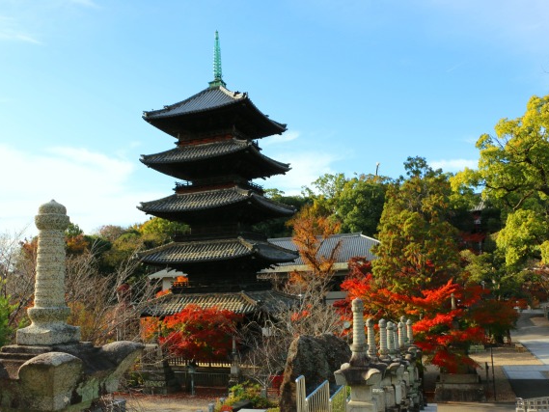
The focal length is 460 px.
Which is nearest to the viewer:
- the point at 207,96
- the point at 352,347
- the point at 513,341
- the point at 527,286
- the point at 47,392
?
the point at 47,392

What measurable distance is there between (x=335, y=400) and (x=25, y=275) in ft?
41.7

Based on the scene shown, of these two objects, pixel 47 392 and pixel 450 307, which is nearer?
pixel 47 392

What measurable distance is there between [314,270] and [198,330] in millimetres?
15043

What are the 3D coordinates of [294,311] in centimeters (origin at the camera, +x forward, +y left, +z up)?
(2042, -90, -469)

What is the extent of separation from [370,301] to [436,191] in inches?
1008

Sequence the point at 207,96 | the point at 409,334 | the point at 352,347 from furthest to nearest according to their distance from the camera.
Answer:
the point at 207,96 → the point at 409,334 → the point at 352,347

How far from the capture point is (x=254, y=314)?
20115 mm

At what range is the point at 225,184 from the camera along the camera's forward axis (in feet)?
74.9

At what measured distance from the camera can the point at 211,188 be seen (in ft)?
75.4

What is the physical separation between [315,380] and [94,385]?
6549mm

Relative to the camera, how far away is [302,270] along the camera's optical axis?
38.2 metres

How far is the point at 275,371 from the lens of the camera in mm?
17628

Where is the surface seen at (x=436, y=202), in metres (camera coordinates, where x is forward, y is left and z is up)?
(37.75, -13.29, 0.32)

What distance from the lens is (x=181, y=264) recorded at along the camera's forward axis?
71.2 feet

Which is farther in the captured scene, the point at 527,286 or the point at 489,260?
the point at 527,286

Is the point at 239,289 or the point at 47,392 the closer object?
the point at 47,392

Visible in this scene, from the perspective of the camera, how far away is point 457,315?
719 inches

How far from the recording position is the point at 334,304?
26.1 metres

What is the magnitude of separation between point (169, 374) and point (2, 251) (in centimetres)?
851

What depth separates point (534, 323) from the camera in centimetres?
4189

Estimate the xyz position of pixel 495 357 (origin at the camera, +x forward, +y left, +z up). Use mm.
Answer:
(28269, -13545, -9289)

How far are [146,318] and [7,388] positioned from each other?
691 inches
